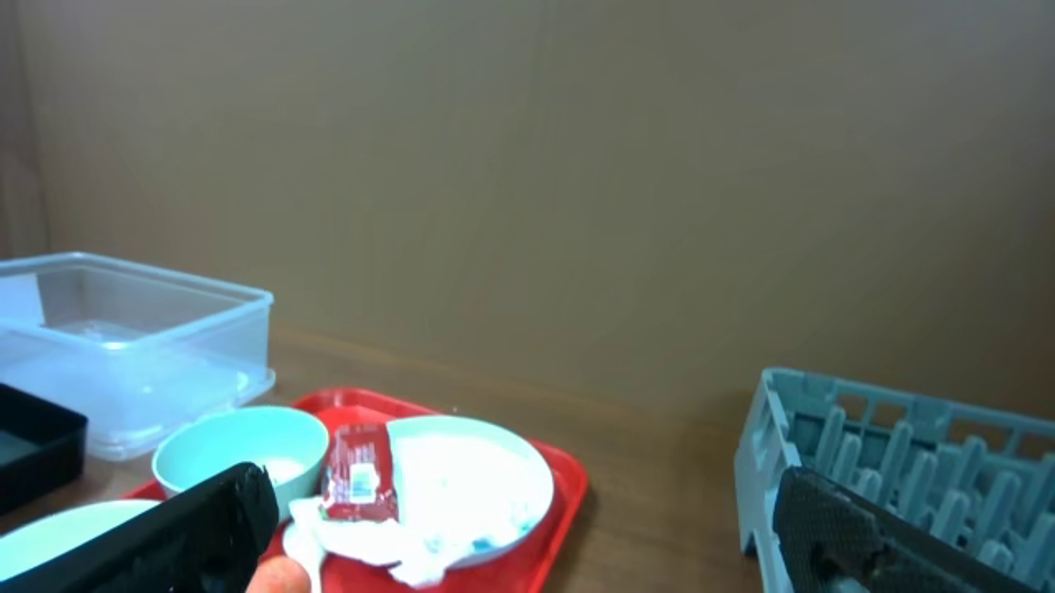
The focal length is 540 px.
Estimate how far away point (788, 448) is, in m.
0.377
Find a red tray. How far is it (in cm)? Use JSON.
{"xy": [342, 404], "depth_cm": 56.3}
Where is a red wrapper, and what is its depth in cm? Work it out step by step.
Location: (356, 471)
Edge pixels: (323, 473), (393, 473)
Size in the image = 393 - 323 = 70 px
Actual size ≈ 5.0 cm
Depth = focal length · actual size / size in the image = 540 · 5.0 / 70 = 38.6 cm
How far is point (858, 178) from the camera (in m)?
0.518
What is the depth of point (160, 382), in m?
0.466
